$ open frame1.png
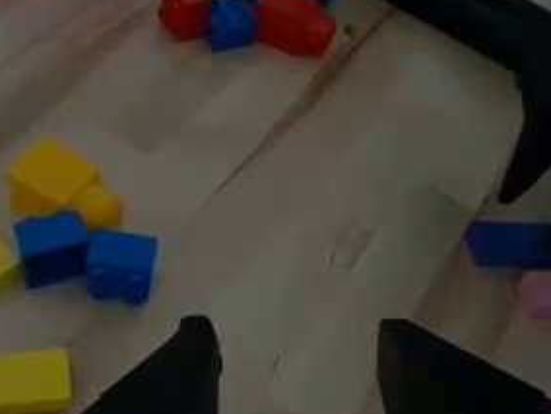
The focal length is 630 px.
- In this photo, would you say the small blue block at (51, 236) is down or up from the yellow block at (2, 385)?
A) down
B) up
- B
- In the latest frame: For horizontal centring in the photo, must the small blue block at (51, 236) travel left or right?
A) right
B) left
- A
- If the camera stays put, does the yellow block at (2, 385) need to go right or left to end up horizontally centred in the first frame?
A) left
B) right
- B
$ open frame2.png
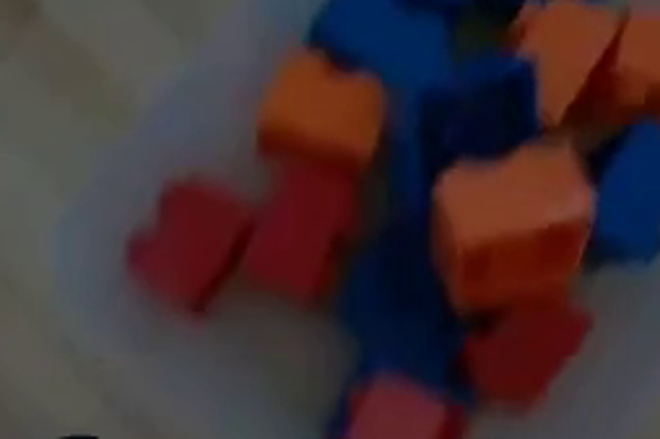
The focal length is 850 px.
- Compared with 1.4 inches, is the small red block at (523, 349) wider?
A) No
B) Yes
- A
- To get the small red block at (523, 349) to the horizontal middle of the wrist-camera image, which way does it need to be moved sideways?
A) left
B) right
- A
